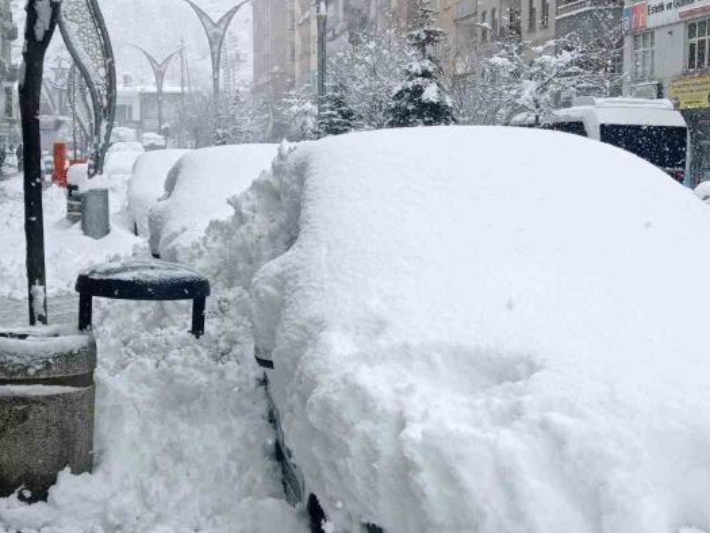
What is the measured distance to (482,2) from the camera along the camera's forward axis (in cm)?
5050

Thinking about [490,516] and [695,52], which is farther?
[695,52]

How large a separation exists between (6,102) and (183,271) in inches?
2584

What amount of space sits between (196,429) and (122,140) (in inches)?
2727

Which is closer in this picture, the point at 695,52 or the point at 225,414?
the point at 225,414

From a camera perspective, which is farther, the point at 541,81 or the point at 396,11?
the point at 396,11

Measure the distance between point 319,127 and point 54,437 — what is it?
1515cm

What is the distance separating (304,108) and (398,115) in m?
27.4

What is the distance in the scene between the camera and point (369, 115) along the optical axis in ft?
110

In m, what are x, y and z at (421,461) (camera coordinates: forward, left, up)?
(2.84, -0.16, -0.48)

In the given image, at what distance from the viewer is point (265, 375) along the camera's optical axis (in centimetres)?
477

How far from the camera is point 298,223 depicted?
15.5 ft

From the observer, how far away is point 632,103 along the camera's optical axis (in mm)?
25690

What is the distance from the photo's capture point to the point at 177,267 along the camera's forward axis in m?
5.53

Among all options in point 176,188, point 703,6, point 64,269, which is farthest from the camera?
point 703,6

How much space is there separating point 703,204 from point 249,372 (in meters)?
2.08

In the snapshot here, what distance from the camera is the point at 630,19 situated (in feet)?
116

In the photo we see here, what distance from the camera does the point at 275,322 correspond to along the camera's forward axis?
388 cm

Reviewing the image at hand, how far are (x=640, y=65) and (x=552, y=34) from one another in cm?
661

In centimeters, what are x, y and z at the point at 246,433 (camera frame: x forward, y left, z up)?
(483, 45, -70)

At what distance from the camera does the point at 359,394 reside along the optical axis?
308 centimetres

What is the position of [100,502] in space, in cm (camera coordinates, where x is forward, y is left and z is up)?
(470, 103, -95)

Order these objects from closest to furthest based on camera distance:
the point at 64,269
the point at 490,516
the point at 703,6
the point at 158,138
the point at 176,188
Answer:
the point at 490,516 → the point at 176,188 → the point at 64,269 → the point at 703,6 → the point at 158,138
